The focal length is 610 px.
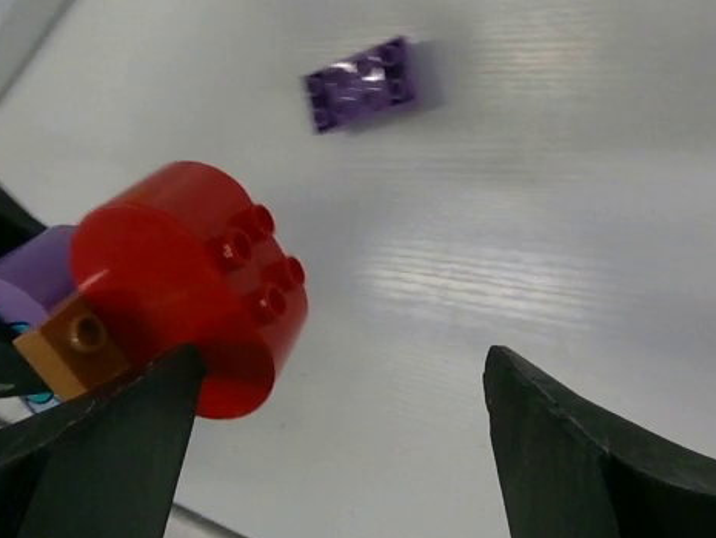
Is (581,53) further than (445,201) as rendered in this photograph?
No

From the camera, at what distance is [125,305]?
0.146 meters

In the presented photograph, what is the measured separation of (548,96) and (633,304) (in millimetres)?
101

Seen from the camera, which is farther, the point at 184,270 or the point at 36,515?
the point at 184,270

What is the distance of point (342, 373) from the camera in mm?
373

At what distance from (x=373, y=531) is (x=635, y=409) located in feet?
0.630

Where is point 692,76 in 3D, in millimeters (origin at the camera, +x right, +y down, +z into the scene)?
(132, -76, 238)

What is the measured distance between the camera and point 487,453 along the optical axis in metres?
0.327

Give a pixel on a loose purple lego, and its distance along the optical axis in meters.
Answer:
[361, 80], 0.299 meters

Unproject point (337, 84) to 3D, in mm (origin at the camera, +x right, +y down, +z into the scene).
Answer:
(-10, -93, 306)

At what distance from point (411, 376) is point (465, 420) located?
38mm

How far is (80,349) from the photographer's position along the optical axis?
143 millimetres

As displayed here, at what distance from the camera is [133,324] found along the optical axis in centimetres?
14.8

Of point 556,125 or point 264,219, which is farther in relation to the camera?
point 556,125

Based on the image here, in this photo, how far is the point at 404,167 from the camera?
1.043 feet

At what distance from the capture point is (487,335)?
313 millimetres

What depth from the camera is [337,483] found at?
0.396 m

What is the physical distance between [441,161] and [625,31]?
3.92 inches
